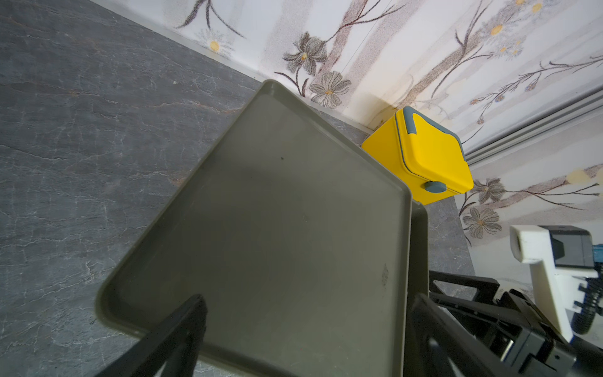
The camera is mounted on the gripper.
Prompt: Is the yellow plastic box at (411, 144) located on the left relative to the gripper in this image?
Response: no

